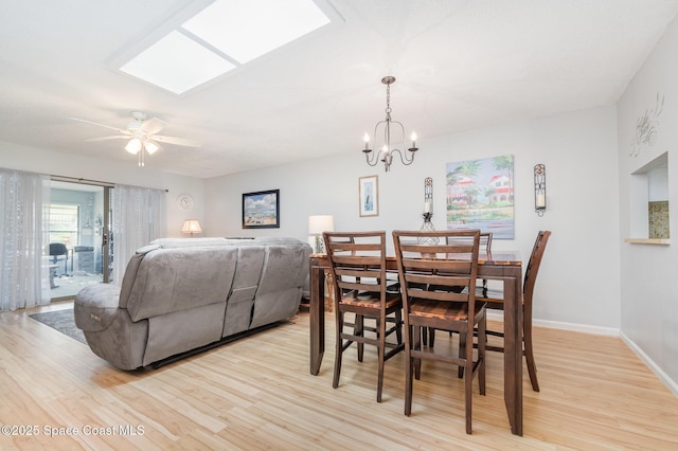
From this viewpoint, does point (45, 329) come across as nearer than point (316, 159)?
Yes

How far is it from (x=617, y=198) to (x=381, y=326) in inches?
114

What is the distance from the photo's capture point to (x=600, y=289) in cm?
317

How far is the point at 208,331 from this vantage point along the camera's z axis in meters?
2.67

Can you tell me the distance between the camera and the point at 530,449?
148 centimetres

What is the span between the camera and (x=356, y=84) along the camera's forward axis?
105 inches

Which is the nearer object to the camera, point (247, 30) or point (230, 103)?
point (247, 30)

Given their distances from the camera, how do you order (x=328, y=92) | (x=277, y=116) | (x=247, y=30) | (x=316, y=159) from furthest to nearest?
(x=316, y=159) → (x=277, y=116) → (x=328, y=92) → (x=247, y=30)

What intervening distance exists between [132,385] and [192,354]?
554mm

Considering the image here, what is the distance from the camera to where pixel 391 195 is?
14.7 ft

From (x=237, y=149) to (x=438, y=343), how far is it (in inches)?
149

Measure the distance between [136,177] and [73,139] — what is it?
154cm

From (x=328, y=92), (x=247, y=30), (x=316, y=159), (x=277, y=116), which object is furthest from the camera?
(x=316, y=159)

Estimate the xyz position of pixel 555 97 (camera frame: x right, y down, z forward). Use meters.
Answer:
(2.06, -1.21, 2.97)

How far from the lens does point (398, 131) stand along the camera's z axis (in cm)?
398

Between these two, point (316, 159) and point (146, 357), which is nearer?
point (146, 357)

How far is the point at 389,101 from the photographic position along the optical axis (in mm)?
3043

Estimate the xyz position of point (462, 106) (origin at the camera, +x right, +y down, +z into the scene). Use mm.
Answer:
(1248, -1205, 3164)

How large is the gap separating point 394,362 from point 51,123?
14.8ft

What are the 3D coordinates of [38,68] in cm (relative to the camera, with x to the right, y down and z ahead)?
(-229, -120, 239)

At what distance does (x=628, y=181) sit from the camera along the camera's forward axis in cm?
279

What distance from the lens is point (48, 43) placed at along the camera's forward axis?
208 centimetres

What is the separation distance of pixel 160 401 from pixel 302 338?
137 centimetres
